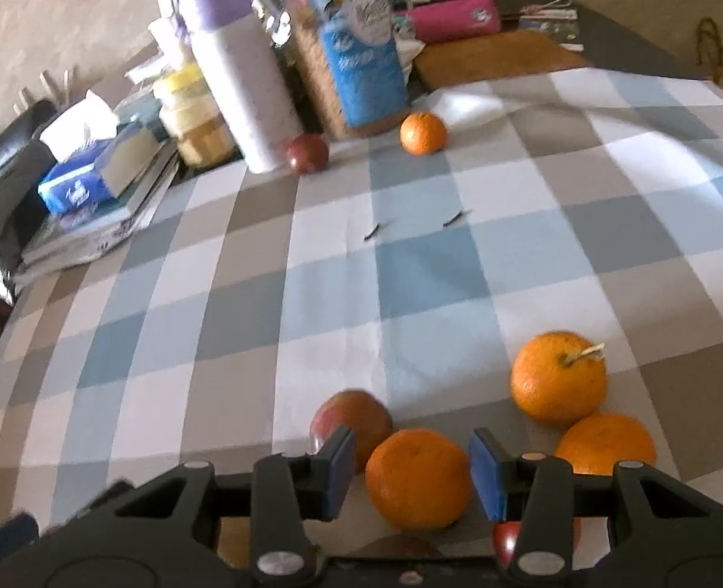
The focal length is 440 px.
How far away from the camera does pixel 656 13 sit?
111.1 cm

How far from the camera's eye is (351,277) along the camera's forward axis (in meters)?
0.283

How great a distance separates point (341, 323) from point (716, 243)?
0.804 feet

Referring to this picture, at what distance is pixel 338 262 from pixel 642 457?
0.716 ft

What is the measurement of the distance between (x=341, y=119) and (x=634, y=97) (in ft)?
0.929

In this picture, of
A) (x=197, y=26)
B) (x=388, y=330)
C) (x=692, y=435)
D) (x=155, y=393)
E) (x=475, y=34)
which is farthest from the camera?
(x=475, y=34)

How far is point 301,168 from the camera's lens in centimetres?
37.0

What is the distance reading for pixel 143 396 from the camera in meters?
0.273

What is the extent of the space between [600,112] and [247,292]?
0.327 m

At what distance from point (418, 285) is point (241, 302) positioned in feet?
0.403

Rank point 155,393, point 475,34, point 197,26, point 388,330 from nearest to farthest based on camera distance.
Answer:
point 388,330 → point 155,393 → point 197,26 → point 475,34

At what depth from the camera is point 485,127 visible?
1.171 ft

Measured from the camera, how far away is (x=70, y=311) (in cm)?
37.9

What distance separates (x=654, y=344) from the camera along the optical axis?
7.48 inches

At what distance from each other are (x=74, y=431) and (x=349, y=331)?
0.744ft

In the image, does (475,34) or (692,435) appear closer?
(692,435)

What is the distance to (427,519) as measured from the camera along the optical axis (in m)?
0.150

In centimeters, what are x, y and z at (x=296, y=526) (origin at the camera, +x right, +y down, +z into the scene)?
(-1.1, 3.7, 6.4)

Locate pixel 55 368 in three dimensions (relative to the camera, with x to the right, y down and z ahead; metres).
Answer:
(-0.282, 0.060, 0.331)

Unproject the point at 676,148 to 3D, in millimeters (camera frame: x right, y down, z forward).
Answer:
(240, -120, 270)

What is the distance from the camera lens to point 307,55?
0.344 meters

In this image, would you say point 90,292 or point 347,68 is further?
point 90,292
